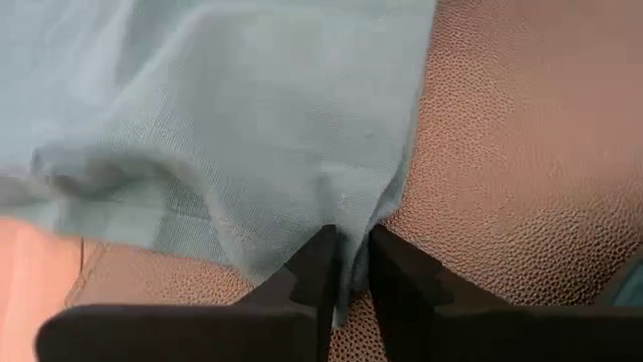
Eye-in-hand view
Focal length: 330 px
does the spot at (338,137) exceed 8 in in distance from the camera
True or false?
false
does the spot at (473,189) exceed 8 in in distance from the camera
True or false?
false
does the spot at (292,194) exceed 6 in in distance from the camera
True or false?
false
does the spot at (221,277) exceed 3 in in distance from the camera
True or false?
true
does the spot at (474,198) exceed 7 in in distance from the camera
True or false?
false
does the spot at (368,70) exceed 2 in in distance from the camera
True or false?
true
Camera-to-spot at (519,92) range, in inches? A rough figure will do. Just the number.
5
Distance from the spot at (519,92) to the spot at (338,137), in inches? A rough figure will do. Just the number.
3
